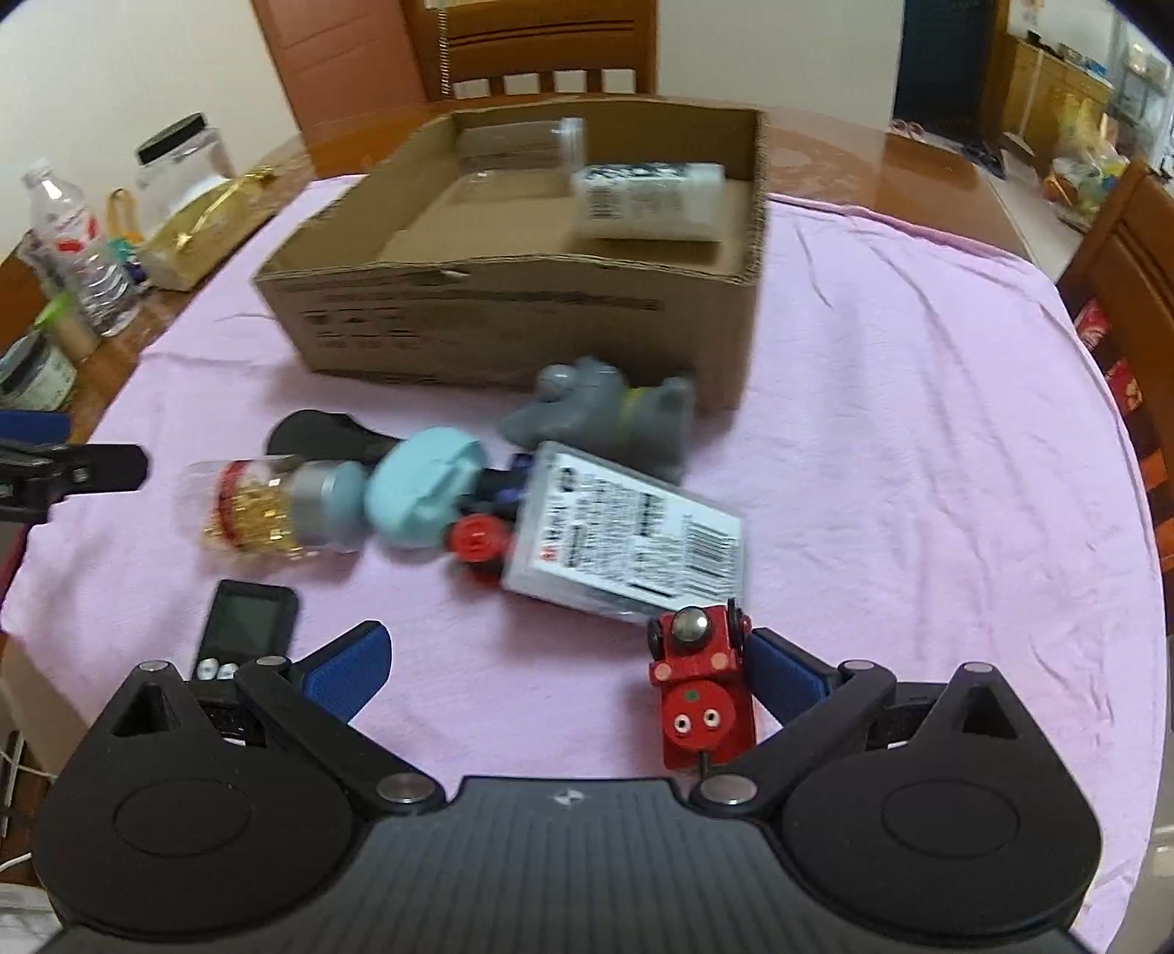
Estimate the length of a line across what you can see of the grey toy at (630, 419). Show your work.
True size ≈ 6.1 cm
Endpoints: (533, 399), (691, 432)
Size in pixels = √((691 − 533)² + (432 − 399)²) = 161 px
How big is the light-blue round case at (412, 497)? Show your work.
True size ≈ 5.8 cm
Endpoints: (386, 545), (453, 428)
Size in pixels = √((453 − 386)² + (545 − 428)²) = 135 px
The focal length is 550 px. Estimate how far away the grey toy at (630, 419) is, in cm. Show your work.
Depth = focal length × true size ÷ size in pixels = 550 × 6.1 ÷ 161 = 20.8 cm
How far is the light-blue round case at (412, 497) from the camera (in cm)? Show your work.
Depth = focal length × true size ÷ size in pixels = 550 × 5.8 ÷ 135 = 23.6 cm
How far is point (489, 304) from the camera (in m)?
0.218
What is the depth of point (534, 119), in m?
0.343
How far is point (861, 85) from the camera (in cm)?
128.0
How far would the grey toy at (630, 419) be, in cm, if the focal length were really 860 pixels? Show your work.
Depth = focal length × true size ÷ size in pixels = 860 × 6.1 ÷ 161 = 32.6 cm
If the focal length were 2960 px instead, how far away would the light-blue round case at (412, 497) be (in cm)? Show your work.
Depth = focal length × true size ÷ size in pixels = 2960 × 5.8 ÷ 135 = 127.2 cm
